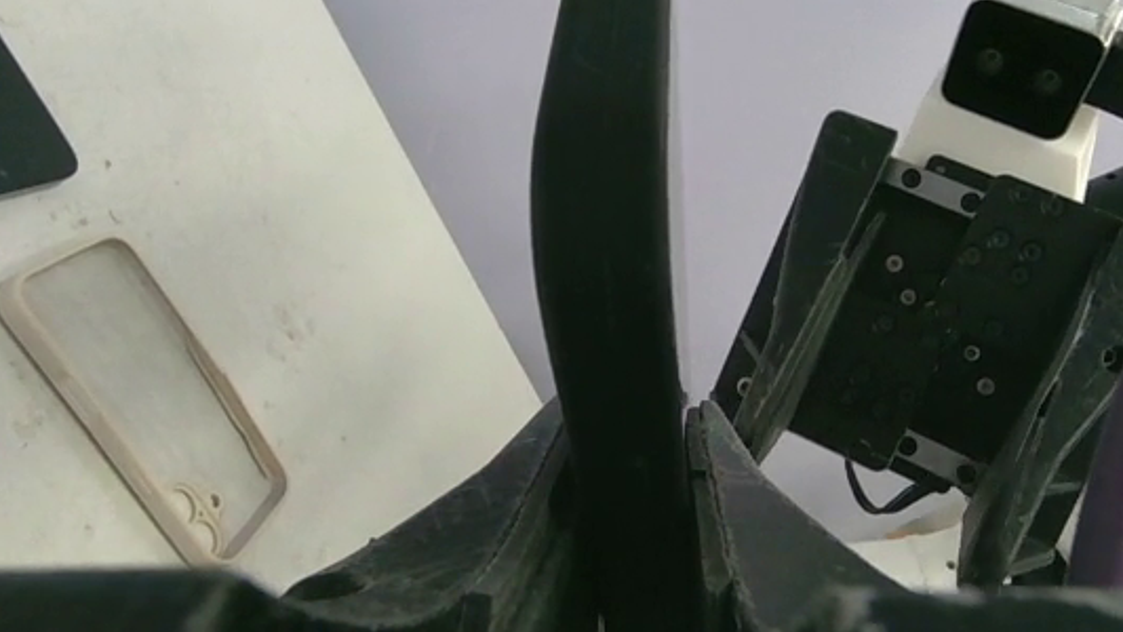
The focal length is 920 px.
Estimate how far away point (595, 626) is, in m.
0.102
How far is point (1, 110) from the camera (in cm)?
37.7
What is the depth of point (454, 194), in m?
0.794
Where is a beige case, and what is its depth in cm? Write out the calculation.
Position in the image: (89, 319)
Endpoints: (48, 261), (253, 529)
Size in the image = √((253 − 48)² + (529 − 261)²) = 337 px
Real size ≈ 15.0 cm
Depth = focal length × real size / size in the image = 920 × 15.0 / 337 = 40.9 cm
